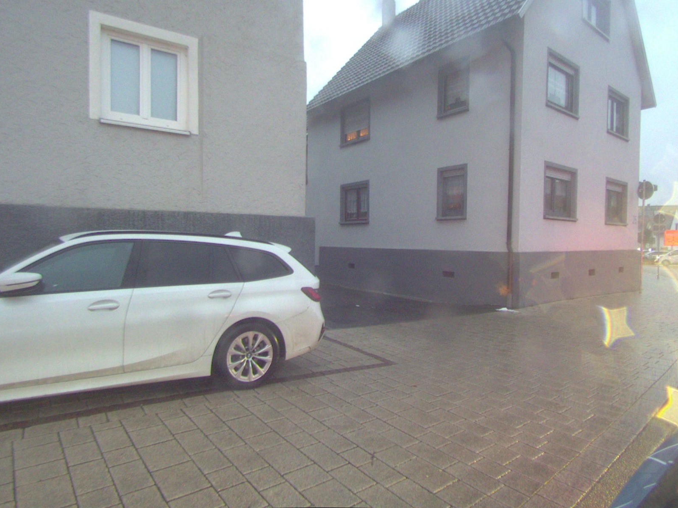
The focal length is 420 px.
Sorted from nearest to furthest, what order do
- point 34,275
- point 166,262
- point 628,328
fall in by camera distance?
point 34,275 → point 166,262 → point 628,328

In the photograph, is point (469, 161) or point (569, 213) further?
point (569, 213)

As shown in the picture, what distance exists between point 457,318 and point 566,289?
4944mm

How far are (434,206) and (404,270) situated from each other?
2.15 metres

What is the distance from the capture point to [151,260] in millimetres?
3614

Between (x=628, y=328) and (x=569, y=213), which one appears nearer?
(x=628, y=328)

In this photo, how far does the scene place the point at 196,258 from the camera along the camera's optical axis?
3.82 meters

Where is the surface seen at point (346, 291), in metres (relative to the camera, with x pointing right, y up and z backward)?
(0.23, -1.10, -12.77)

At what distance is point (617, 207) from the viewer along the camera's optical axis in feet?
48.5

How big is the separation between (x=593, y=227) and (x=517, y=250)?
4.15 m

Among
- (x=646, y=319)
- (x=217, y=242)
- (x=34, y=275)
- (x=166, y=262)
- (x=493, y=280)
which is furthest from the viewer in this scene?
(x=493, y=280)

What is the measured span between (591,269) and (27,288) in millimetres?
13460

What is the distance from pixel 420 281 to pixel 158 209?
28.1ft

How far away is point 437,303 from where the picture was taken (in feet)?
34.8

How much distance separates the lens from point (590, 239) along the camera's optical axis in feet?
41.1

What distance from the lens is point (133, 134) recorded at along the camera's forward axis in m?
5.42

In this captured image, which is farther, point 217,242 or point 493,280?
point 493,280

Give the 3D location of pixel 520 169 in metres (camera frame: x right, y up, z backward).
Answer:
(4.28, 1.91, -10.08)

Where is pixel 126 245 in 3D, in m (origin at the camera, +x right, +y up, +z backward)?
(-1.88, 0.07, -3.64)

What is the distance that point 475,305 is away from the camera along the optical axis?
1032 cm

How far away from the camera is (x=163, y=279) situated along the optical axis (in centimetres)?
365

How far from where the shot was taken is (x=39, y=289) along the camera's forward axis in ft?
10.2

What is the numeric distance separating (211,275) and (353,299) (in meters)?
7.41
